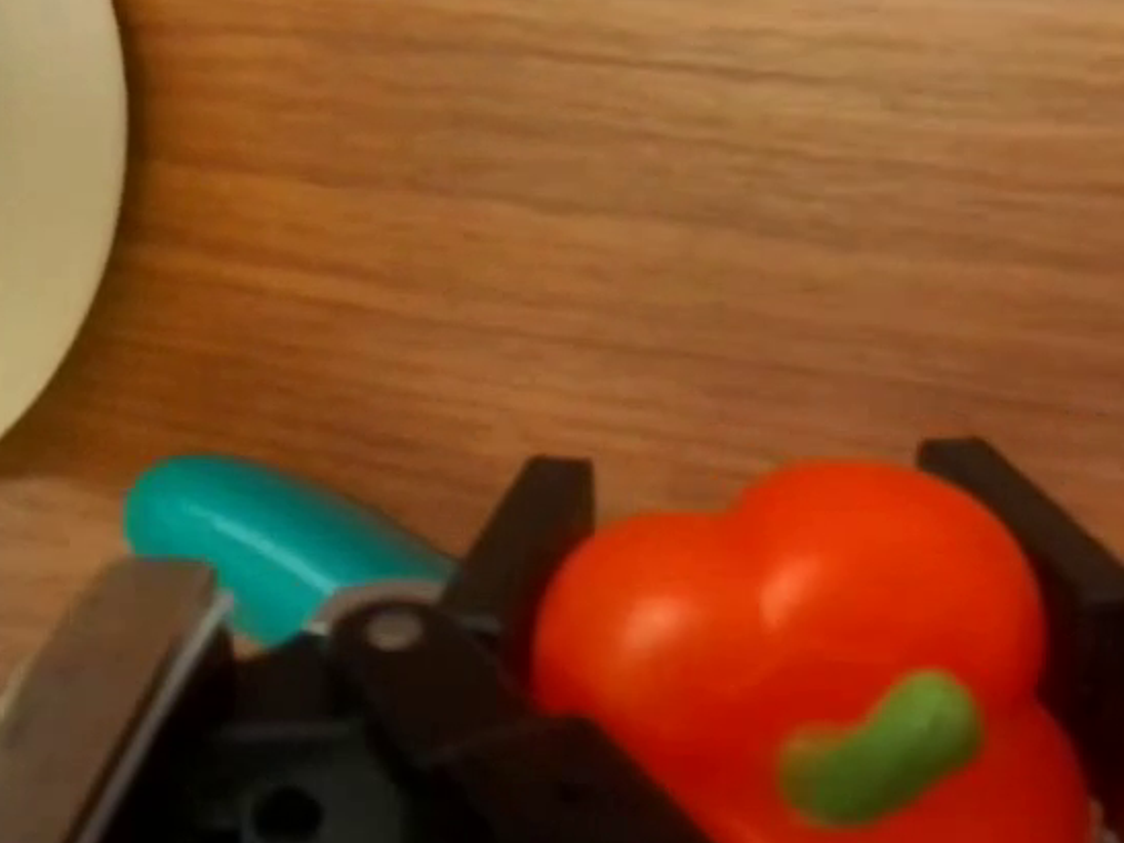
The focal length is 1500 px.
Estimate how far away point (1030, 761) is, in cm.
12.6
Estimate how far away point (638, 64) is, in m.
0.20
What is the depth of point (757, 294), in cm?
19.7
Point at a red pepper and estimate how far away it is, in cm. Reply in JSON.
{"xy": [792, 636], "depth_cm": 12.3}
